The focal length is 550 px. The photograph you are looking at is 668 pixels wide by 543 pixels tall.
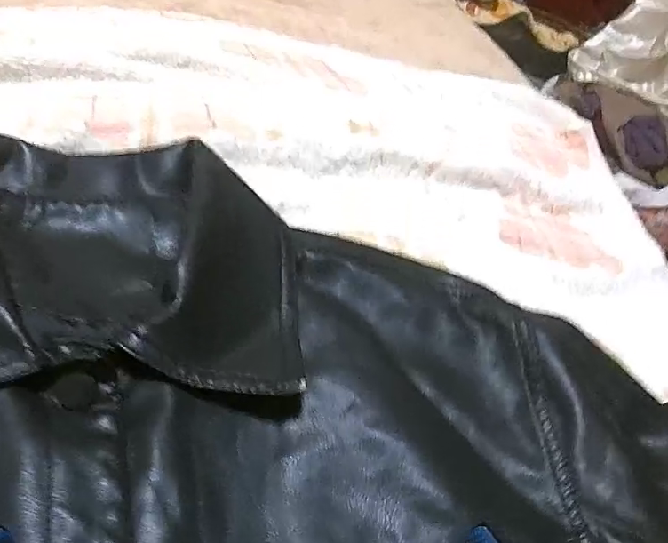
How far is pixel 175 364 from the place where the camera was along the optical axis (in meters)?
0.20

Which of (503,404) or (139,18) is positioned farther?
(139,18)

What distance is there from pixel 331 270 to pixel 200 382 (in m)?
0.10

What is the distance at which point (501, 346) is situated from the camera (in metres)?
0.28

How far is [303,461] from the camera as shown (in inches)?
8.09

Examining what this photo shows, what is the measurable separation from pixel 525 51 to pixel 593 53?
0.25m

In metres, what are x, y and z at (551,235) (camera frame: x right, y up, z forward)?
(0.182, 0.036, 0.434)

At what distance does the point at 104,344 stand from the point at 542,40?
1.63 meters

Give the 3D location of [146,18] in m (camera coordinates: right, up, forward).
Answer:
(-0.153, 0.233, 0.431)

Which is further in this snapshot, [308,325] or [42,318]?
[308,325]

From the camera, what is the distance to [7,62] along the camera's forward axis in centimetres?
31.0

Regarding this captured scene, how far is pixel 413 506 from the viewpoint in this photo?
0.679 feet

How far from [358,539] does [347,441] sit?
0.04 metres

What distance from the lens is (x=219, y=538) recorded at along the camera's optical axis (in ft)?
0.57

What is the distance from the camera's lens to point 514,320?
29.1cm

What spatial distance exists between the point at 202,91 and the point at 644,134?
4.525ft

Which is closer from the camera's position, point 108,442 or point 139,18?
point 108,442

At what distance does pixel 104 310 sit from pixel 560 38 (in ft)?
5.49

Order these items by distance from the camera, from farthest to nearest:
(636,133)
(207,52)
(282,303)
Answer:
(636,133) → (207,52) → (282,303)

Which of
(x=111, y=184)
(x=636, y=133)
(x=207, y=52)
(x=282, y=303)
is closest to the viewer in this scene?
(x=282, y=303)

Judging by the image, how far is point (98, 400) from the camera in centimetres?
18.9

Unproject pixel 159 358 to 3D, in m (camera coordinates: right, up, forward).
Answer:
(-0.067, -0.033, 0.200)

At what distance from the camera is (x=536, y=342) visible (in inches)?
11.31
